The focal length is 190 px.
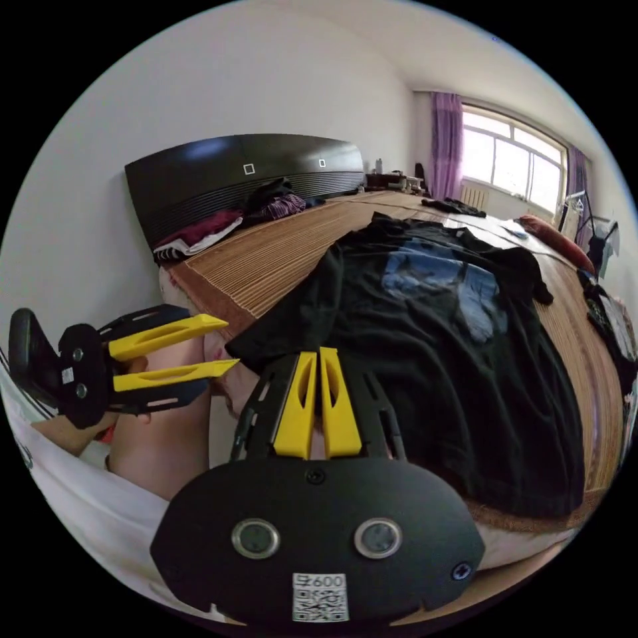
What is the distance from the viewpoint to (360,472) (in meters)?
0.044

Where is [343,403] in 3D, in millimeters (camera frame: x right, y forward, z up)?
(11, 76, -33)

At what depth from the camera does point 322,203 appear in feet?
3.369

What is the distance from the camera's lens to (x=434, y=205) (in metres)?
0.968

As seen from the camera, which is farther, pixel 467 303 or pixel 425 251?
pixel 425 251

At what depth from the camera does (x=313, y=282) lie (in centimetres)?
34.6

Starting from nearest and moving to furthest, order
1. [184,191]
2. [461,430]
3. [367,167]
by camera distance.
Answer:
[461,430]
[184,191]
[367,167]

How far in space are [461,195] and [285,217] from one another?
4.306 metres

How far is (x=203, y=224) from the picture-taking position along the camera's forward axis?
619 mm

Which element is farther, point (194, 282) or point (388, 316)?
point (194, 282)

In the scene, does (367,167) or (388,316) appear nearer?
(388,316)

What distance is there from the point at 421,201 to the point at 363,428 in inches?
65.74

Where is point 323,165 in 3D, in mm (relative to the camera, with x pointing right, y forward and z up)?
(63, 1348, 1469)

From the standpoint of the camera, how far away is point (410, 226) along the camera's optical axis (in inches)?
22.96

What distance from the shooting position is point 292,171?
3.855 feet

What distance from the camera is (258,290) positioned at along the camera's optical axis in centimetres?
36.7

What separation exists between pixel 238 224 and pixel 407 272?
74.4 cm

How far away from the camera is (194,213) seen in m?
0.839

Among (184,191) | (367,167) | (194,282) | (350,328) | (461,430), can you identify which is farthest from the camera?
(367,167)

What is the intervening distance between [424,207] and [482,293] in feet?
3.135

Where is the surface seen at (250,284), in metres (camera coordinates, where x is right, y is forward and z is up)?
(-0.144, 0.389, 0.092)

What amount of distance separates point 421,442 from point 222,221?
906 mm

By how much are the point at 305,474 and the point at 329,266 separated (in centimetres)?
37.9
